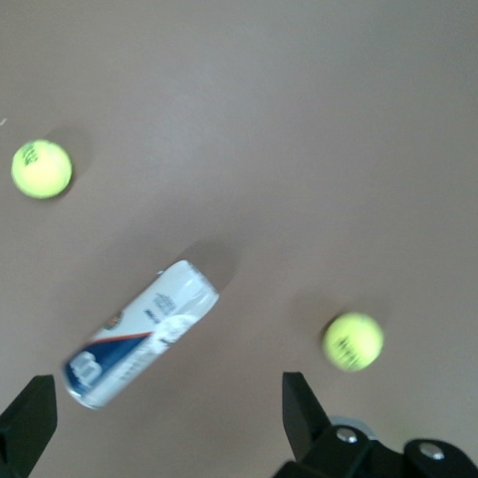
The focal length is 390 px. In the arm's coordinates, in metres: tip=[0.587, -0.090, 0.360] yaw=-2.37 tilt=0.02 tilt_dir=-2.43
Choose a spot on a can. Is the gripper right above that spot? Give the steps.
Can: at (133, 339)
Spot straight below the gripper: (179, 253)
Offset right in the image ≈ -0.055 m
Offset up in the image ≈ -0.094 m
Image right, in the arm's axes = (cos(yaw), sin(yaw)) = (cos(-2.37), sin(-2.37)) = (-0.717, -0.697)
Image up, in the arm's axes = (-sin(yaw), cos(yaw)) = (0.697, -0.717)
Move = offset right × image right + offset up × image up = -0.055 × (-0.717, -0.697) + (-0.094) × (0.697, -0.717) = (-0.026, 0.106) m
Goal = tip + move = (0.587, -0.090) + (-0.026, 0.106) = (0.561, 0.016) m
Length of the move = √((-0.026)² + 0.106²) = 0.109 m
Lined up (within 0.02 m)? 0.109 ≥ 0.02, so no
